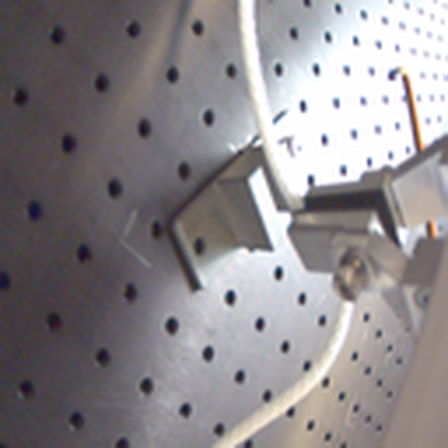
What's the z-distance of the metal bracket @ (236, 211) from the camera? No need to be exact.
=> around 18 cm
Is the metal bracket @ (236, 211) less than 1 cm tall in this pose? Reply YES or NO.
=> NO
